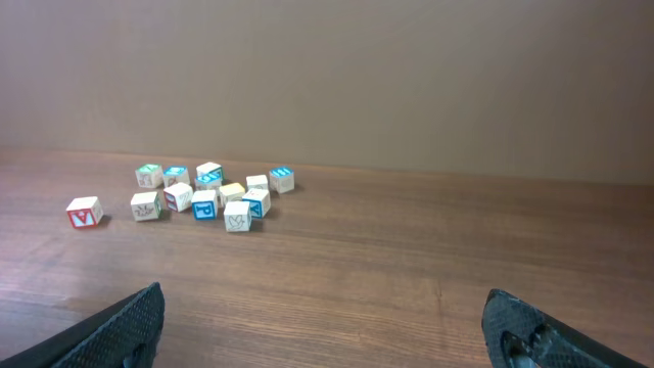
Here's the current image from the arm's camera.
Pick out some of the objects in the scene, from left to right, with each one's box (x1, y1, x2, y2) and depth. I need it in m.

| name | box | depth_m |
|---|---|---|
| white letter block | [66, 196, 103, 228] | 0.439 |
| white letter block | [131, 191, 161, 222] | 0.453 |
| white letter block | [136, 164, 164, 188] | 0.538 |
| white letter block | [164, 183, 193, 212] | 0.473 |
| white letter block | [164, 166, 190, 188] | 0.529 |
| white letter block | [192, 190, 218, 220] | 0.457 |
| white letter block | [195, 173, 222, 191] | 0.514 |
| white letter block | [196, 162, 224, 179] | 0.551 |
| white letter block | [219, 183, 245, 206] | 0.474 |
| white letter block | [224, 201, 251, 232] | 0.429 |
| white letter block | [242, 188, 271, 219] | 0.457 |
| white letter block | [246, 175, 269, 190] | 0.509 |
| white letter block | [270, 167, 294, 193] | 0.525 |

